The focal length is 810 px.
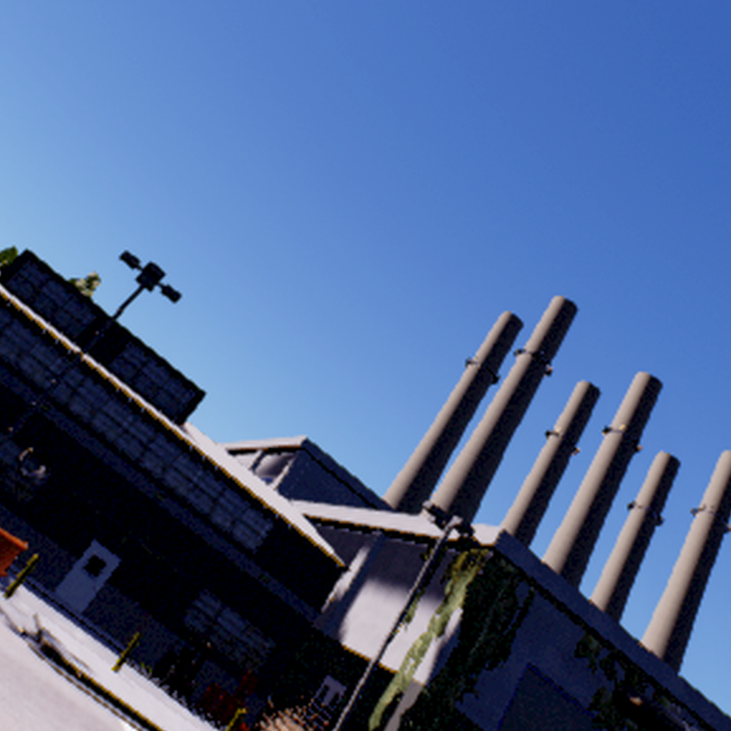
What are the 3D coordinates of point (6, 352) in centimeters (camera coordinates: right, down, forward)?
(-1498, -80, 3439)

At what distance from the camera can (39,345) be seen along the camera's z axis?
34916mm

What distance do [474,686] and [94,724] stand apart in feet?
53.2

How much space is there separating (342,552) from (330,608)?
4.53 meters

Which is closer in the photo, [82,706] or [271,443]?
[82,706]

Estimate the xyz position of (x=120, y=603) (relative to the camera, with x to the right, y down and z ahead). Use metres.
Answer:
(-10.48, 9.67, 37.30)

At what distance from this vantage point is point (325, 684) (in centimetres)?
4624

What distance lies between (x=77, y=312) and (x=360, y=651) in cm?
1954

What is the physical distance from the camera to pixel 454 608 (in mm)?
31105

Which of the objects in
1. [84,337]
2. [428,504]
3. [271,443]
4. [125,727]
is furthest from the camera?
[271,443]

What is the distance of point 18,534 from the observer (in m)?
34.0

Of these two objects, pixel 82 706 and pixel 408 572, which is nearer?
pixel 82 706

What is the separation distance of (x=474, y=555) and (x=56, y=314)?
21.5 meters

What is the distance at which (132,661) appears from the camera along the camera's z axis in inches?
1269

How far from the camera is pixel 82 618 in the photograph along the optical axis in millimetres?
35139

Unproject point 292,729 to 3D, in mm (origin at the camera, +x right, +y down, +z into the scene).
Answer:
(-2512, 12026, 30735)

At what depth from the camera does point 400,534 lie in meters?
38.7

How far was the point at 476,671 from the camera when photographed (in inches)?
1228

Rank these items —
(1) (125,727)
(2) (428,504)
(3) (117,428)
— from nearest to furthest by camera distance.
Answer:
1. (1) (125,727)
2. (2) (428,504)
3. (3) (117,428)

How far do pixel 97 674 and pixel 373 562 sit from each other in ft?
61.5

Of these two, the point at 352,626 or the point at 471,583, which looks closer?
the point at 471,583

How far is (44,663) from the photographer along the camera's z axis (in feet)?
68.8

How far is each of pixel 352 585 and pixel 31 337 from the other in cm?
1824
